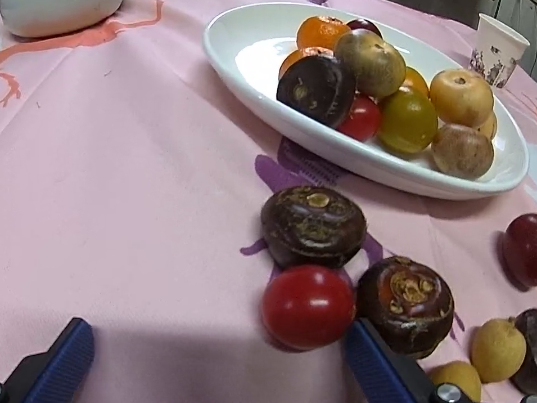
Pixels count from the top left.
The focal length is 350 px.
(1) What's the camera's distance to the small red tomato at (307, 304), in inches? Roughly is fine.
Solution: 4in.
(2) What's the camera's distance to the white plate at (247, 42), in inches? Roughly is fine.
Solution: 10in.
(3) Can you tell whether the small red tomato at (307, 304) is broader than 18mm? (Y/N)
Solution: Y.
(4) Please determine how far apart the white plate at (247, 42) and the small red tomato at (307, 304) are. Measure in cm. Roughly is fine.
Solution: 22cm.
